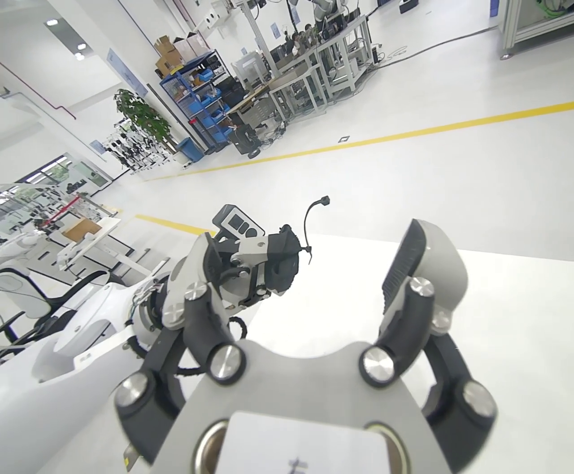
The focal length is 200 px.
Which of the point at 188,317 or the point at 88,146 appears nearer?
the point at 188,317

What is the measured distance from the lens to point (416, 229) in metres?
0.091

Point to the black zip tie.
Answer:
(305, 225)

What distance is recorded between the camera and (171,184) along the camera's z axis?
463.6 centimetres

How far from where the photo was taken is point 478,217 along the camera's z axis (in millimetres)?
1092

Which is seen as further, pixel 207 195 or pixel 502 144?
pixel 207 195

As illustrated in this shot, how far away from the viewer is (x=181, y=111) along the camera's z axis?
4.456 meters

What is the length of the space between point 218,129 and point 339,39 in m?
2.964

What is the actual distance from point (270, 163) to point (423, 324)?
308.8cm

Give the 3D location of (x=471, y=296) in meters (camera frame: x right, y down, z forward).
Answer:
(0.281, 0.125, 0.335)

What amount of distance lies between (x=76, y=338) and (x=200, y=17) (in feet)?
22.783

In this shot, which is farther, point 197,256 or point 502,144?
point 502,144

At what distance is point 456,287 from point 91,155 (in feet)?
26.417

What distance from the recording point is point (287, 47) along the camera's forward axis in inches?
141.45

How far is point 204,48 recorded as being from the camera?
4136 millimetres

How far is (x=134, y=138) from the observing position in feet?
17.632

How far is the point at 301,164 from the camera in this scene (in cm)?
251.3

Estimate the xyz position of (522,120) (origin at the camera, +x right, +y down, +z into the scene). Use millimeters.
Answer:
(1534, -710, 1400)
